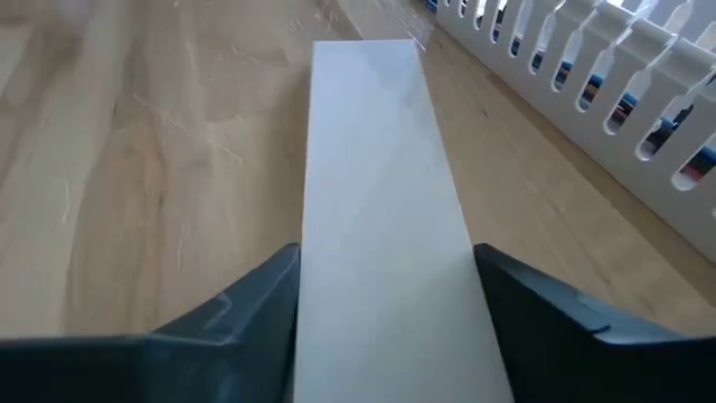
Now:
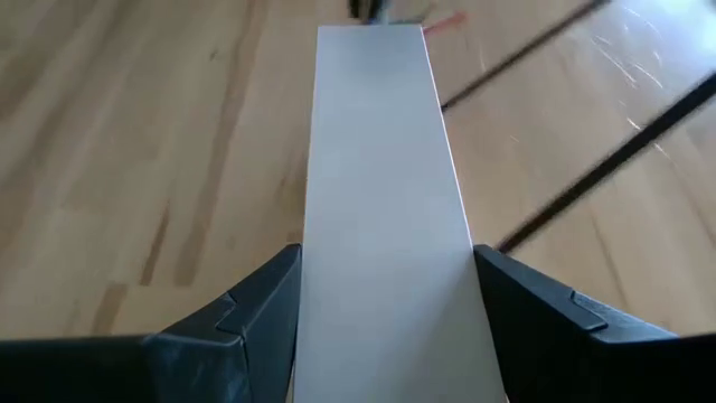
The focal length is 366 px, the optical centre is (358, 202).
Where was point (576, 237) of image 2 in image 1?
out of view
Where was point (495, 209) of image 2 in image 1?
out of view
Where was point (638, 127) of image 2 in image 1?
out of view
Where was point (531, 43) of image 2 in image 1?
out of view
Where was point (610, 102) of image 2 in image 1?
out of view
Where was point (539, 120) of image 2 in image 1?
out of view
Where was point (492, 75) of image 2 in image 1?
out of view
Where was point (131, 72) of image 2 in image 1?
out of view
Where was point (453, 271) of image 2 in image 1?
moved
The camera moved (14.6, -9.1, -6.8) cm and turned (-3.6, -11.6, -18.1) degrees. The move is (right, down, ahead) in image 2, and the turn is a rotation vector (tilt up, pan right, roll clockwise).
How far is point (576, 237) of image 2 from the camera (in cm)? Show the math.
Same point in image 1: out of view, so can't triangulate
Depth by eye ≈ 20.5 cm
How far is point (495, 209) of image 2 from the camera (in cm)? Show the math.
Same point in image 1: out of view, so can't triangulate
Depth by eye ≈ 21.3 cm
